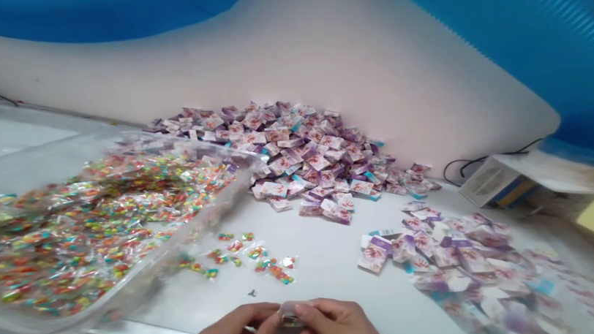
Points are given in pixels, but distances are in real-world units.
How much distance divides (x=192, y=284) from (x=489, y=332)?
1.491 ft

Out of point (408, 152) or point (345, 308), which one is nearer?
point (345, 308)

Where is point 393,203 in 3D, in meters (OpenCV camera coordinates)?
(0.265, 0.133, 0.610)

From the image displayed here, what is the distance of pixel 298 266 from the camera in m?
0.385

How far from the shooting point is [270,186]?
556mm

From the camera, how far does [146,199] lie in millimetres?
470

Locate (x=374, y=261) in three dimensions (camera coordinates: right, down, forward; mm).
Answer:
(142, 230, 391)

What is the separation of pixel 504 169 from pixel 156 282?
866 millimetres

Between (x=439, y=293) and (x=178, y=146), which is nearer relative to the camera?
(x=439, y=293)

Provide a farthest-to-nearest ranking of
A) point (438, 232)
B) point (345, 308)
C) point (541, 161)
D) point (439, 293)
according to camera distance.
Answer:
point (541, 161) > point (438, 232) > point (439, 293) > point (345, 308)

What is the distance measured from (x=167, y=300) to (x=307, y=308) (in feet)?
0.667

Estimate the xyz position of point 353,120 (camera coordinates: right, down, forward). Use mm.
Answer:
(180, -188, 756)

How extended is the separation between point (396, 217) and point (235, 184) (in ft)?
1.306

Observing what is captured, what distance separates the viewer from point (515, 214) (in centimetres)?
63.7

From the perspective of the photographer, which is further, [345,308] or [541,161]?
[541,161]

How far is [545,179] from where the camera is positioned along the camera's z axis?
1.668ft

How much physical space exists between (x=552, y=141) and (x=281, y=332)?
0.749 meters

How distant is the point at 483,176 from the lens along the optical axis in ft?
2.212

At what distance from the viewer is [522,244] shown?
1.703ft

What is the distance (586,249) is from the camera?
20.34 inches

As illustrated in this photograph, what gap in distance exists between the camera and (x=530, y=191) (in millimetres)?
630

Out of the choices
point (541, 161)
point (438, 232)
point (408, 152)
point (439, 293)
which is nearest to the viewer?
point (439, 293)

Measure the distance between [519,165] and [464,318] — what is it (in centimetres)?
51.9
